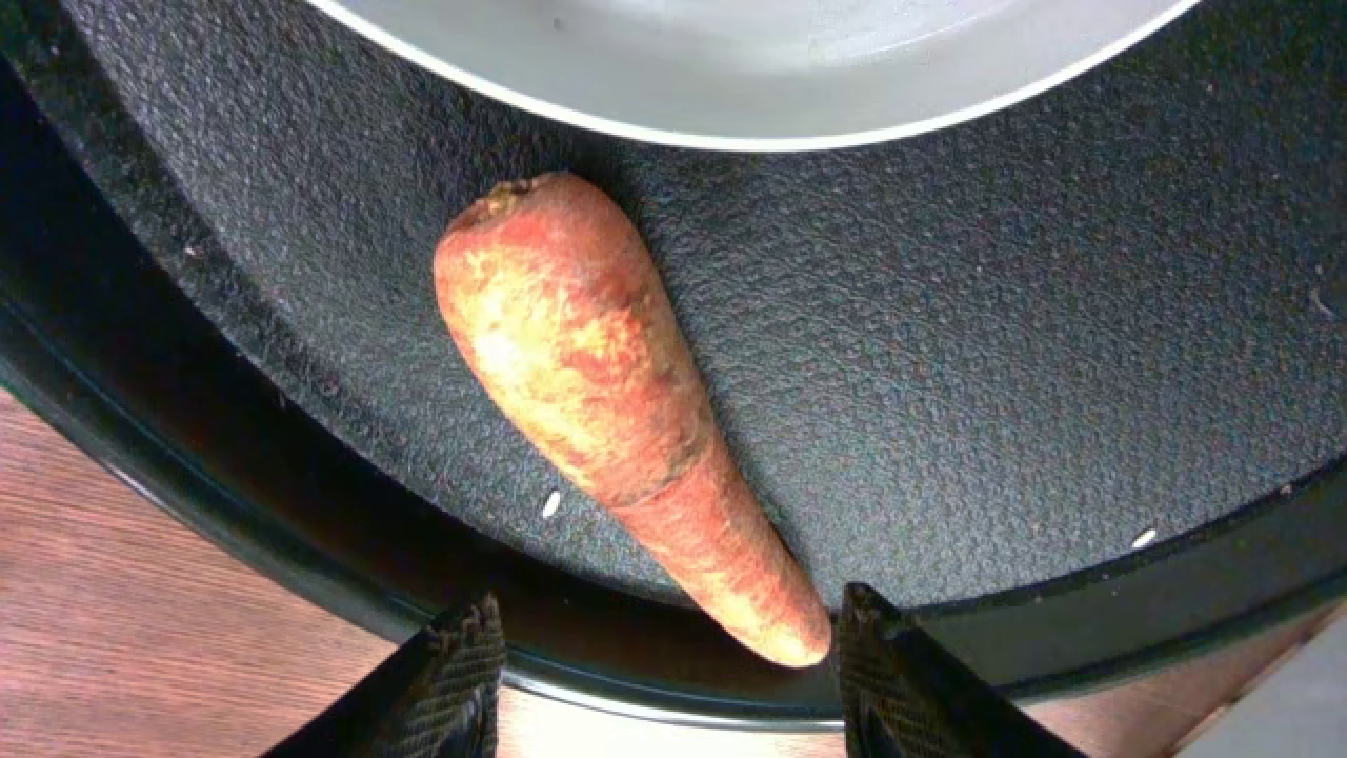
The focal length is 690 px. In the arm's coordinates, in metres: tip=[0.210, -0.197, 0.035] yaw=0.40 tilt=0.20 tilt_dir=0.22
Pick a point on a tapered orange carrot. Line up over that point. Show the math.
Tapered orange carrot: at (611, 401)
Going straight down, the gripper lands at: (644, 522)
Offset right in the picture ≈ -0.005 m
Offset up in the picture ≈ 0.027 m
Picture right, in the arm's axes = (cos(yaw), sin(yaw)) = (cos(0.40), sin(0.40)) = (0.921, 0.389)
Picture up, in the arm's axes = (-sin(yaw), cos(yaw)) = (-0.389, 0.921)
Move = offset right * picture right + offset up * picture up = -0.005 * (0.921, 0.389) + 0.027 * (-0.389, 0.921) = (-0.015, 0.023) m
Goal = tip + move = (0.210, -0.197) + (-0.015, 0.023) = (0.195, -0.174) m
Length of the move = sqrt((-0.015)^2 + 0.023^2) = 0.027 m
Lined up to begin with (within 0.02 m)? 0.027 >= 0.02, so no
